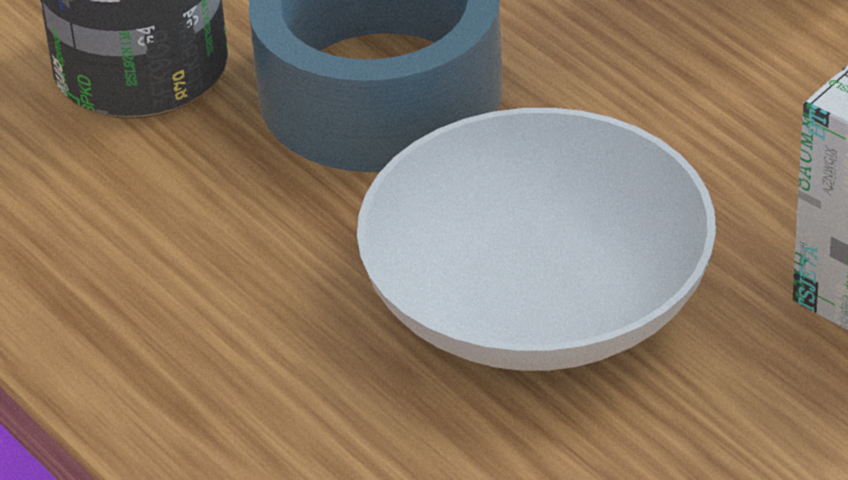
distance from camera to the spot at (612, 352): 104.4 centimetres.
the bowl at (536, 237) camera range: 112.2 centimetres.
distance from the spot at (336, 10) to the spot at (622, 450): 26.4 centimetres.
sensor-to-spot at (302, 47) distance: 114.4 centimetres.
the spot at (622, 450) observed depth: 104.3 centimetres.
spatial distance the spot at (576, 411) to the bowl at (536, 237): 9.1 centimetres.
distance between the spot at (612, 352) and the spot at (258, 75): 21.4 centimetres.
